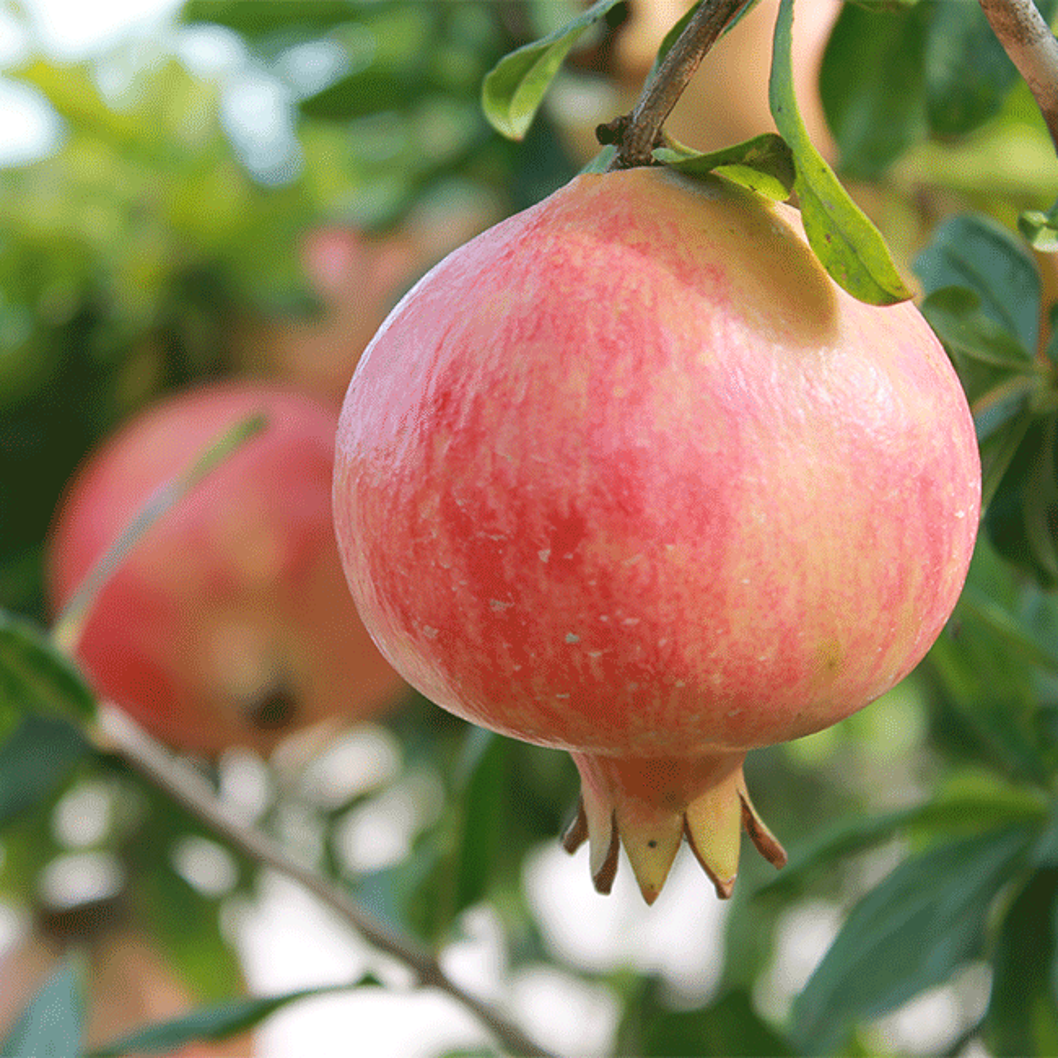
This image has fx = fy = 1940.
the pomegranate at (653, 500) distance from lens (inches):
8.9
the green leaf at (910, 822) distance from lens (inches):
14.2
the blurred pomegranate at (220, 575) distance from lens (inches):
16.4
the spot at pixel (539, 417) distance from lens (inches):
9.0
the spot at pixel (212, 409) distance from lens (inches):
17.5
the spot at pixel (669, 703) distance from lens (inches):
9.1
